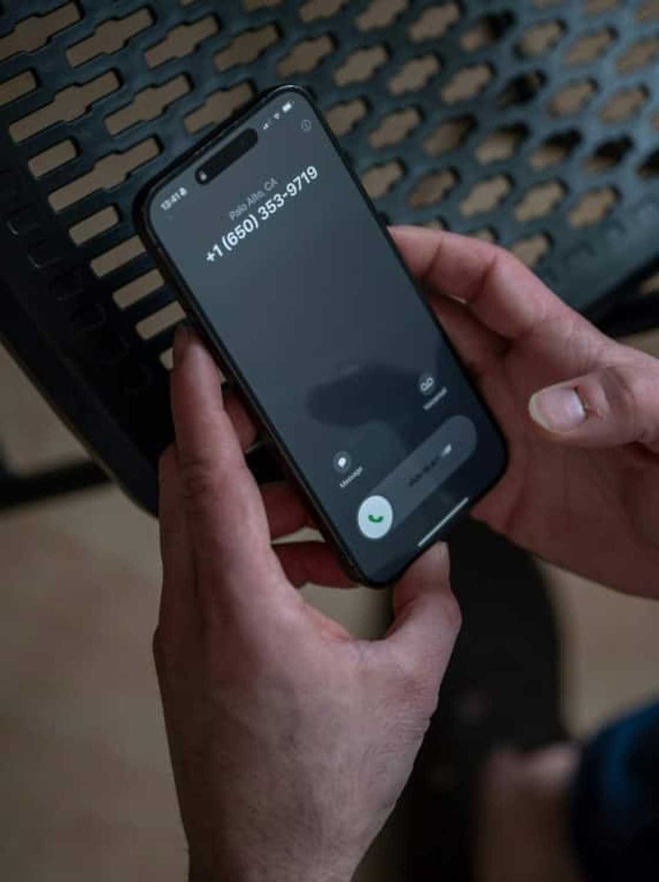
Estimate the distance from the camera to the smartphone at (323, 333).
A: 82 cm
B: 57 cm
C: 116 cm
D: 165 cm
-> B
What's the z-distance of the hole in metal panel at (105, 174) from the camera?
A: 59 cm
B: 28 cm
-> A
Range to pixel (493, 425)?
A: 62 cm
B: 19 cm
C: 34 cm
D: 11 cm
-> A
